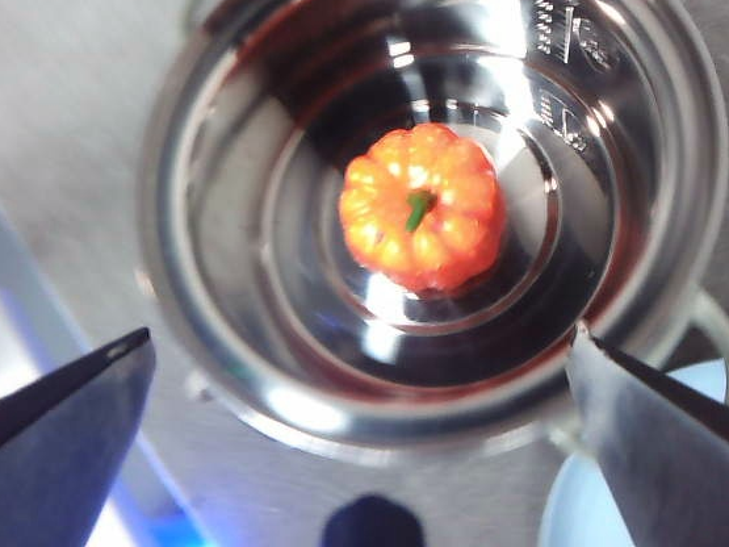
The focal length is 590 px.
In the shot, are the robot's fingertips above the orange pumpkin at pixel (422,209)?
no

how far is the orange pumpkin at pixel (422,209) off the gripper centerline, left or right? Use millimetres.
right 26 mm

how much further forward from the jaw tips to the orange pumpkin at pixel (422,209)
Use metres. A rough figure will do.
0.13 m

